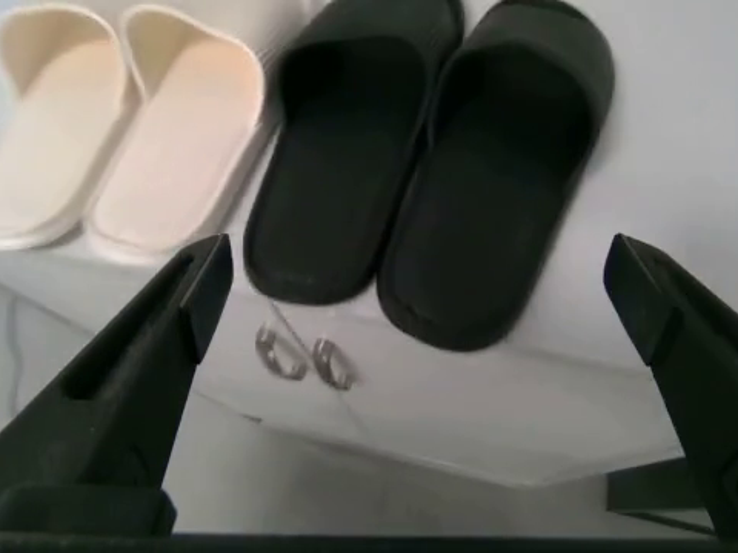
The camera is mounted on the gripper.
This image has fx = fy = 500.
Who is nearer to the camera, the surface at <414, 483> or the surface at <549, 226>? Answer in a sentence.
It's the surface at <549, 226>.
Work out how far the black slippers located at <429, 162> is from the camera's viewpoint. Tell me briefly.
Looks like 30.0 centimeters.
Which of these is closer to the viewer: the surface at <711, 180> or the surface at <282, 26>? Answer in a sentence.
That's the surface at <711, 180>.
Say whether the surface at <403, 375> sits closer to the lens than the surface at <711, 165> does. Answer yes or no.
no
